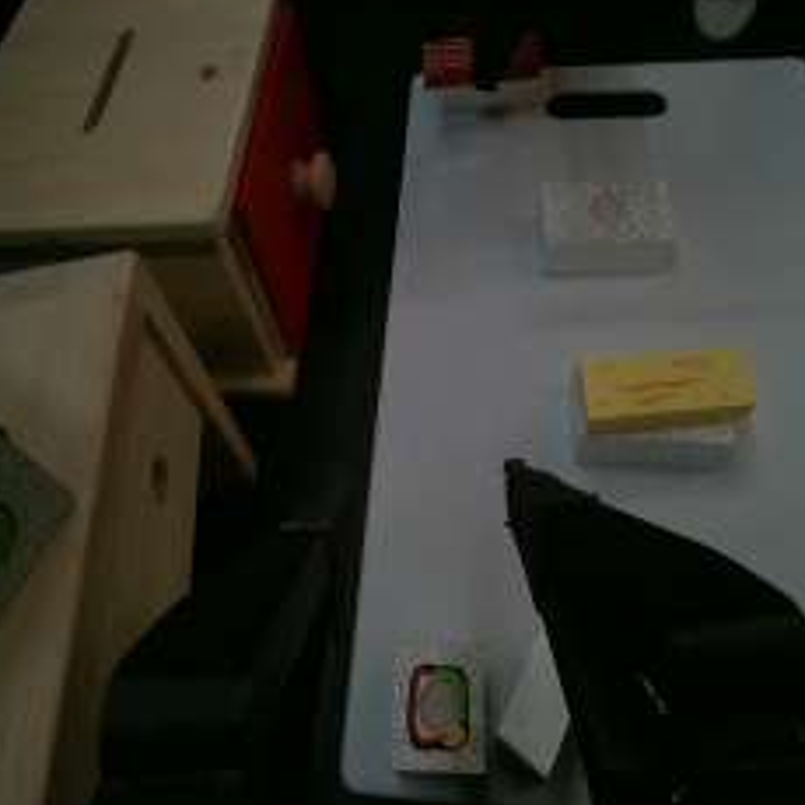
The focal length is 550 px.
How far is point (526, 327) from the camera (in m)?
0.294
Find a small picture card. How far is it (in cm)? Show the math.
Pixel: (439, 691)
Endpoints: (393, 708), (484, 708)
Span in pixels = 484 - 393 = 91 px
Real span ≈ 3.6 cm
Depth = focal length · real span / span in pixels = 550 · 3.6 / 91 = 21.8 cm
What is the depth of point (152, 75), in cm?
25.6
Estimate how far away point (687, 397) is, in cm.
23.5
